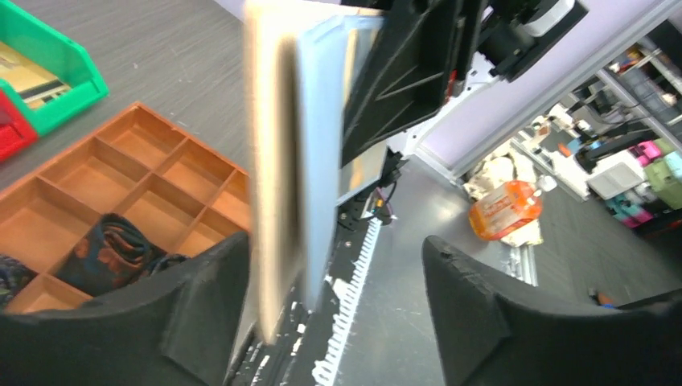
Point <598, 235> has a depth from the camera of three hundred sixty-two centimetres.
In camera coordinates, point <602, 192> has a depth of four hundred seven centimetres.
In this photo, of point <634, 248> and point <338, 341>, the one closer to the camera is point <338, 341>.
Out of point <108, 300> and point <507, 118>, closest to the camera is point <108, 300>.
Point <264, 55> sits seven centimetres from the camera.
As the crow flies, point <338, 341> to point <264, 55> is fifty centimetres.
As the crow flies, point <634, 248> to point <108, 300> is five hundred eighteen centimetres.
